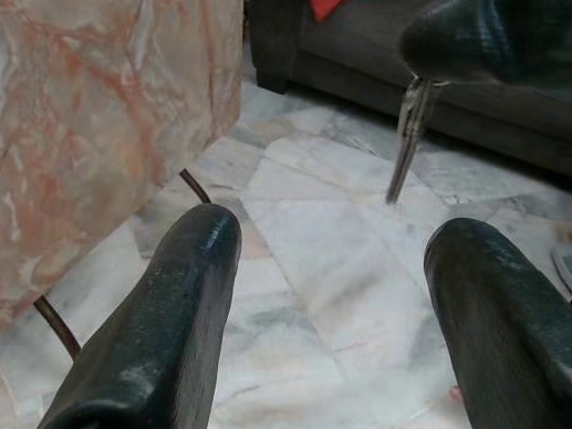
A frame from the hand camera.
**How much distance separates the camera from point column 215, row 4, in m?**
Roughly 0.891 metres from the viewpoint.

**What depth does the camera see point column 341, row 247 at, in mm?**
1207 millimetres, roughly.

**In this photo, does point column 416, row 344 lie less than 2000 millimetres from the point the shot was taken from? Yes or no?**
yes

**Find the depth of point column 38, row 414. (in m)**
I'd estimate 0.799 metres.

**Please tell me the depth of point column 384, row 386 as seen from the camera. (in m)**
Roughly 0.915 metres.

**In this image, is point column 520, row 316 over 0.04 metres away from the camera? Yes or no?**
yes

